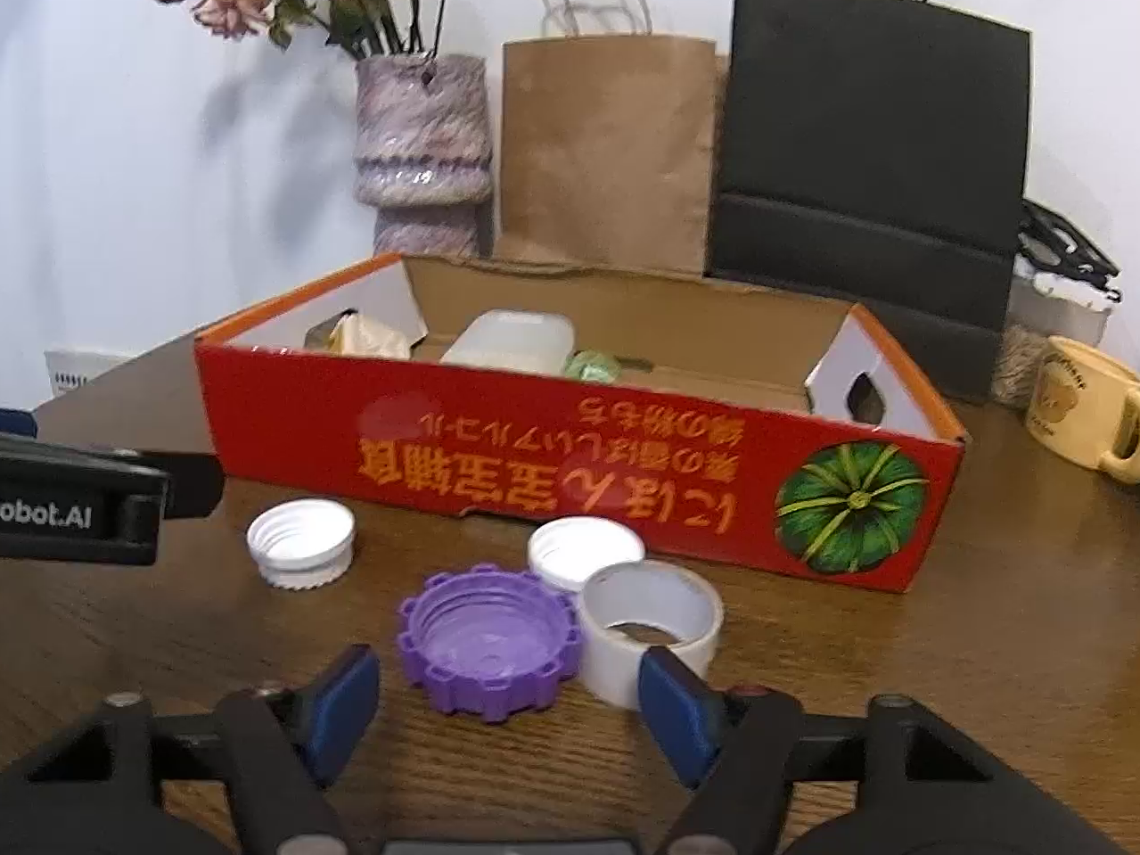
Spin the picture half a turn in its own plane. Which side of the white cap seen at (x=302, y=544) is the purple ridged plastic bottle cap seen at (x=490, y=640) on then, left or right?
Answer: left
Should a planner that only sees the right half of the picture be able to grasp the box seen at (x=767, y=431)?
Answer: yes
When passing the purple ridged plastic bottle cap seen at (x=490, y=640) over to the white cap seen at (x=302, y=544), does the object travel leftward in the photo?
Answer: yes
